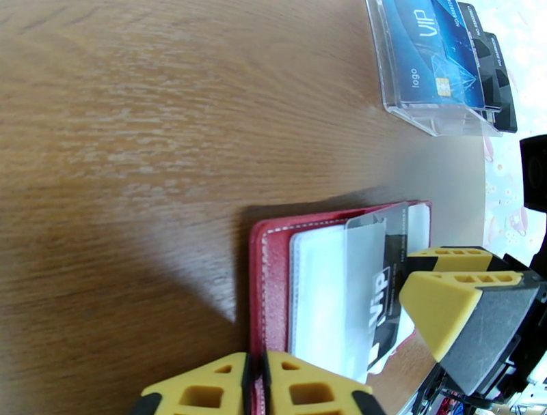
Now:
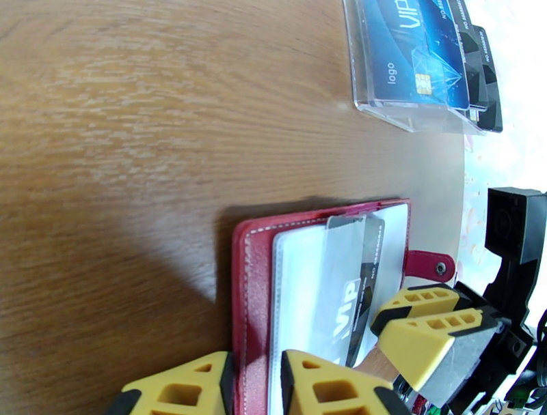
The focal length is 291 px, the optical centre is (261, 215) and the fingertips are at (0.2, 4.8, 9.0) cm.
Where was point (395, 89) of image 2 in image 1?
[418, 91]
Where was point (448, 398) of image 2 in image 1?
[479, 384]
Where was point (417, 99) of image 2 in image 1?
[438, 101]
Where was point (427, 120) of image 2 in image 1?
[448, 122]
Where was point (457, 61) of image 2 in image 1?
[472, 65]
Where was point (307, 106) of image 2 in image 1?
[344, 104]
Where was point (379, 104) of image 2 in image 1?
[405, 105]
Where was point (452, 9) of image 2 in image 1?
[465, 18]
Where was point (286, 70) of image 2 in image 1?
[324, 72]
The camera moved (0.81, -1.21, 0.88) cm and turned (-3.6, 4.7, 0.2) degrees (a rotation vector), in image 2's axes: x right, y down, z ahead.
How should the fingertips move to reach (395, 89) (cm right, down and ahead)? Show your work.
In image 1: (418, 91)
Lens distortion: too large to triangulate
Depth ≈ 11.5 cm
Right of the camera ≈ 6.3 cm
Down from the camera ≈ -5.9 cm
From the fingertips = (right, down, depth) − fingertips = (6.3, -5.9, 11.5) − (0.2, 4.8, 9.0) = (6.1, -10.7, 2.5) cm
If I closed now, would that point be between the fingertips? no
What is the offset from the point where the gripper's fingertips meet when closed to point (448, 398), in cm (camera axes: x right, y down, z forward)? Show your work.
In image 1: (479, 384)
Lens distortion: small
Without the rotation = (479, 384) rotated by (3.6, -4.7, -0.2) degrees = (438, 352)
Disparity in y = 352 − 398 = -46 px
Pixels from centre = 352 − 215 = 137 px
Depth = (focal length × move down − pixels from centre × move ahead) ÷ disparity = (291 × (-1.21) − 137 × 0.88) ÷ (-46) = (-352.11 − 120.56) ÷ (-46) = -472.67 ÷ (-46) = 10.3 cm
Right of the camera ≈ 10.1 cm
Down from the camera ≈ 10.0 cm
From the fingertips = (right, down, depth) − fingertips = (10.1, 10.0, 10.3) − (0.2, 4.8, 9.0) = (9.9, 5.2, 1.3) cm
If I closed now, would that point be between the fingertips? no
